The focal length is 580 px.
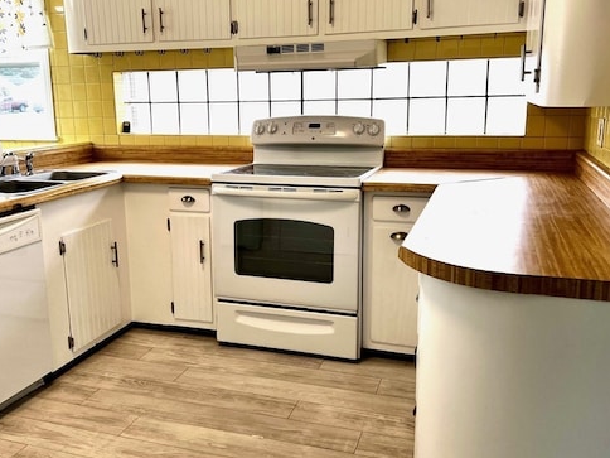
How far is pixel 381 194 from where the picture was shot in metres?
2.77

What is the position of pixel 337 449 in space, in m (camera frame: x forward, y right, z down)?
(2.21, 0.12, 0.83)

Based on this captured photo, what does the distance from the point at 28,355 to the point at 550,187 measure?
238 centimetres

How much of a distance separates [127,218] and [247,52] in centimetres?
113

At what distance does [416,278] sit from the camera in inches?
110

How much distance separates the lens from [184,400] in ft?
8.40

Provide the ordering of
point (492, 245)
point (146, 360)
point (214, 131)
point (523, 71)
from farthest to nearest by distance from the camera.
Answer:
1. point (214, 131)
2. point (146, 360)
3. point (523, 71)
4. point (492, 245)

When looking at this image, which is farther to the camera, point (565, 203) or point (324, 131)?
point (324, 131)

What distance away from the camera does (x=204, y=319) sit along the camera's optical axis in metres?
3.20

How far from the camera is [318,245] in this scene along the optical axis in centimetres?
287

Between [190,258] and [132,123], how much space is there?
128cm

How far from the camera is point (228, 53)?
345 centimetres

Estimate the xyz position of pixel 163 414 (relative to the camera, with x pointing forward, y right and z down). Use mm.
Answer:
(2445, -600, 783)

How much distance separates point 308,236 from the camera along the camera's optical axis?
288 centimetres

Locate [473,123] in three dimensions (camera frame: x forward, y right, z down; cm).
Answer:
(328, 94, -59)

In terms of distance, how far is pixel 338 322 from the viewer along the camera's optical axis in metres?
2.91

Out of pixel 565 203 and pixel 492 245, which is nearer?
pixel 492 245

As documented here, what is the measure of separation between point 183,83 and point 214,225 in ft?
3.96

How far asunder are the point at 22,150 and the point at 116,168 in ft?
1.71

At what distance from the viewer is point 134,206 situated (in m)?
3.19

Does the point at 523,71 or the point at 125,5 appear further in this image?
the point at 125,5

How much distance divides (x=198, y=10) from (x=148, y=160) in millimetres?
1033

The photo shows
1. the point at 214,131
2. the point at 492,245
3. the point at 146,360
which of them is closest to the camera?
the point at 492,245
